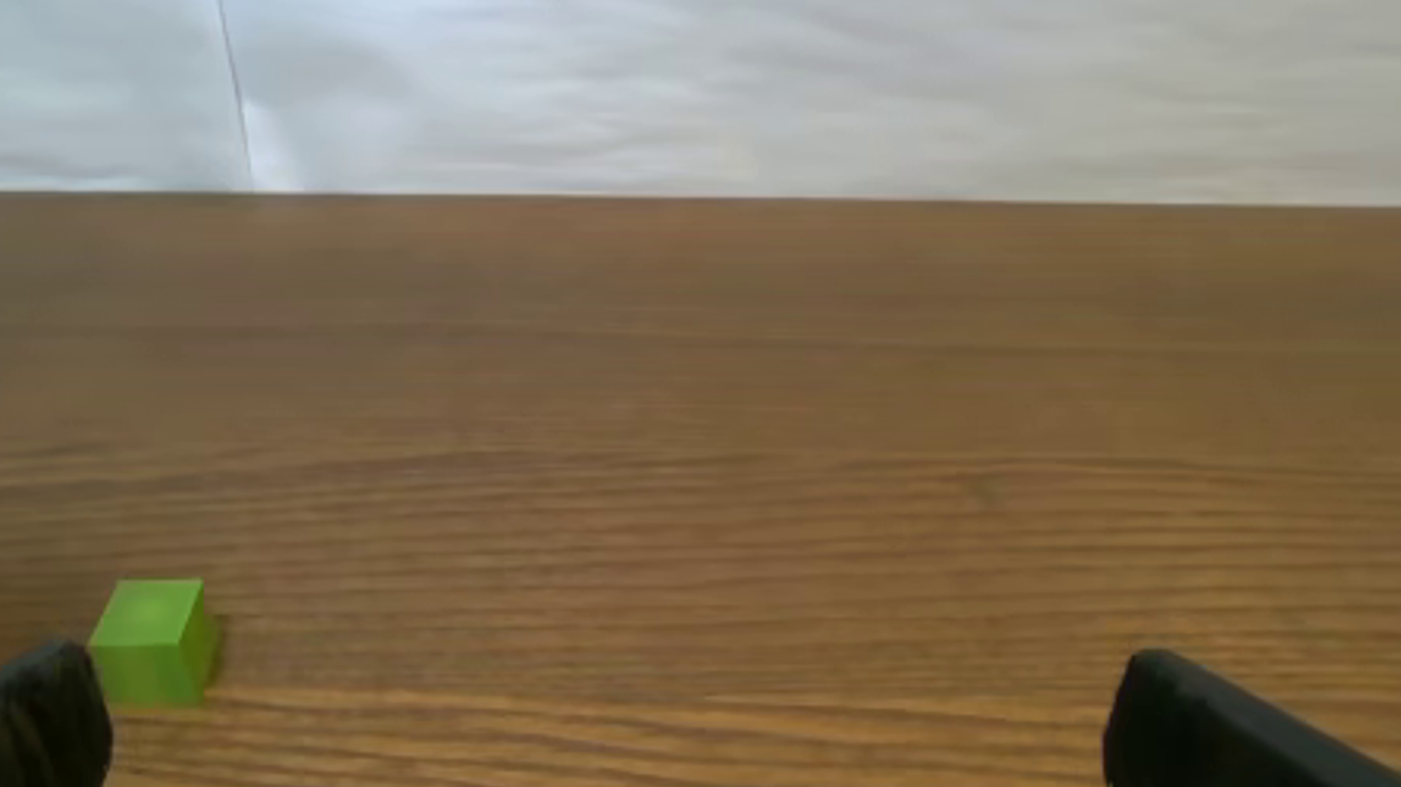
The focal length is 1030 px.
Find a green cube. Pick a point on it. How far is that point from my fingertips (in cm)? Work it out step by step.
Where the fingertips would meet: pixel (610, 691), depth ≈ 9.8 cm
Green cube: pixel (155, 641), depth ≈ 29.2 cm
Ahead = object depth - fingertip depth = 29.2 - 9.8 = 19.4 cm
Right of the fingertips ≈ -13.0 cm
Down from the fingertips ≈ 4.4 cm
Straight-line distance = sqrt(ahead^2 + right^2 + down^2) = sqrt(19.4^2 + (-13.0)^2 + 4.4^2) = 23.8 cm
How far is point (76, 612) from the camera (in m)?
0.34
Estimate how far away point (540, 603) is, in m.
0.34
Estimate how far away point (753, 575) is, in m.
0.35
